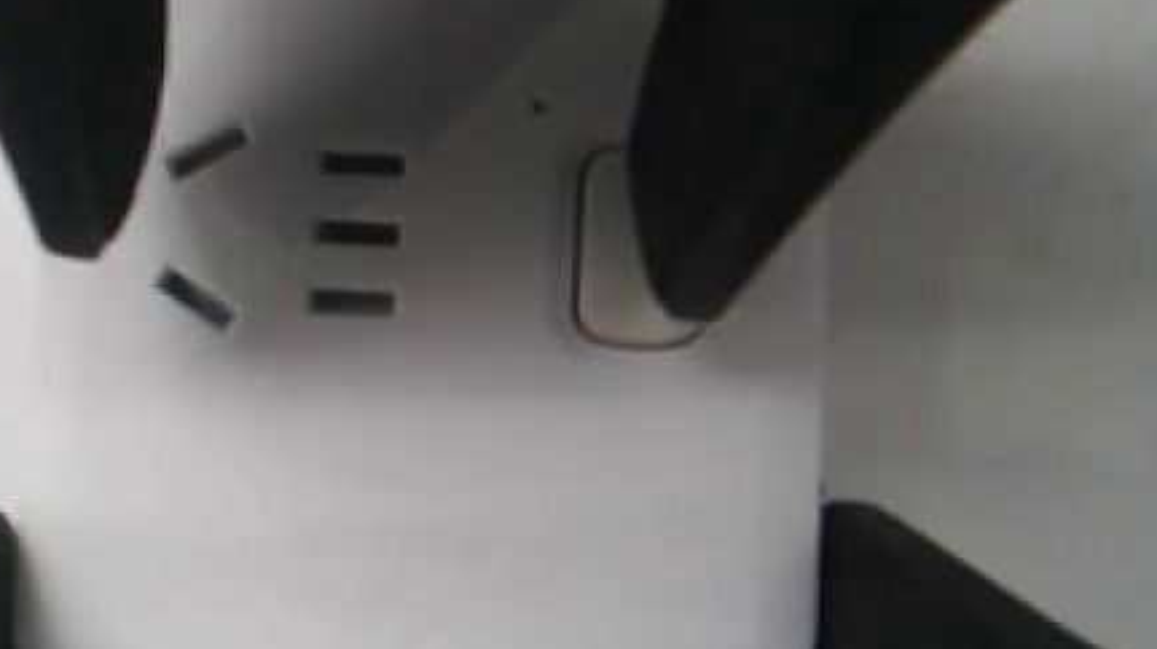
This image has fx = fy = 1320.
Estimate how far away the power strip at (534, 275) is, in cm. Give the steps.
Real size ≈ 6.8 cm
Edges: (50, 263), (820, 283)
Size in the image = √((820 − 50)² + (283 − 263)²) = 770 px
Depth = focal length × real size ÷ size in the image = 1320 × 6.8 ÷ 770 = 11.7 cm
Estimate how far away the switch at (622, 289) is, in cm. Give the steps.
Real size ≈ 1.5 cm
Edges: (580, 188), (647, 349)
Size in the image = √((647 − 580)² + (349 − 188)²) = 174 px
Depth = focal length × real size ÷ size in the image = 1320 × 1.5 ÷ 174 = 11.4 cm
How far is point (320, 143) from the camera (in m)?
0.118
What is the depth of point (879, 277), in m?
0.138
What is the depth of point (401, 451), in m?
0.112
